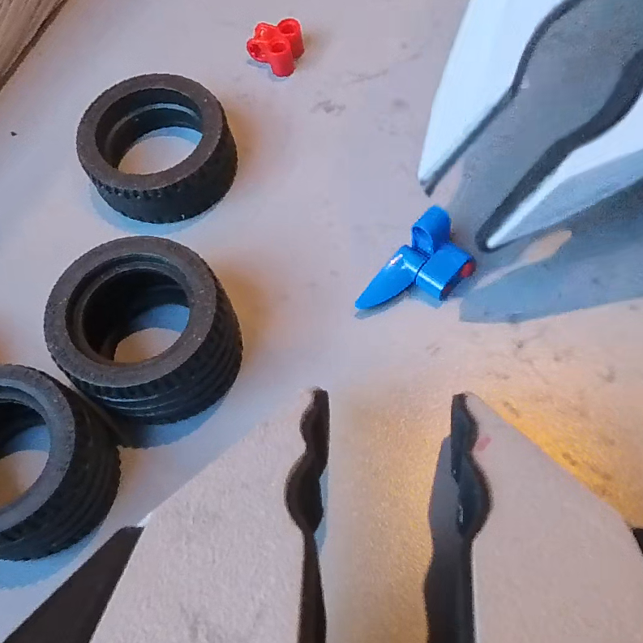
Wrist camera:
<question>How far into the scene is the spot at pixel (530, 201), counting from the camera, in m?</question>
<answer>~0.154 metres</answer>
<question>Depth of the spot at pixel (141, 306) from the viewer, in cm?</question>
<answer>~18.8 centimetres</answer>
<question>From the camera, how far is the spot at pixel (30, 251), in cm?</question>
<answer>~20.8 centimetres</answer>
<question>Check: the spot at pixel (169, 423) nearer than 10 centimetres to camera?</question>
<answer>No</answer>
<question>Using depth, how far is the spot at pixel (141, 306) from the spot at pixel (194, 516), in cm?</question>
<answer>~10.3 centimetres</answer>
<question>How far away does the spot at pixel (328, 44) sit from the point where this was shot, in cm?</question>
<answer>~23.5 centimetres</answer>
